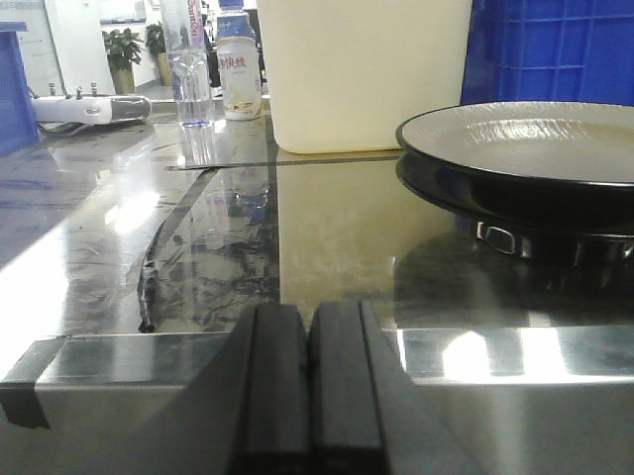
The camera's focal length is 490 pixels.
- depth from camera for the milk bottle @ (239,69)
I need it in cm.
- 77.5cm.
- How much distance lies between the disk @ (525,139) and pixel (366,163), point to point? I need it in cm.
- 18.1cm.
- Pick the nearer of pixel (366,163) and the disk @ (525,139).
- The disk @ (525,139).
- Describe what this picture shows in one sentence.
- A low view across a shiny dark tabletop with a metal edge shows a round dark-rimmed pan or dish on the right, a cream-coloured container and two bottles further back, blue crates behind, and dark gripper fingers at the bottom.
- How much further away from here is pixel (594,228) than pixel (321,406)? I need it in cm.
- 17.5cm.
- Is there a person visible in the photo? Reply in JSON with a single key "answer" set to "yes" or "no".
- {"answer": "no"}
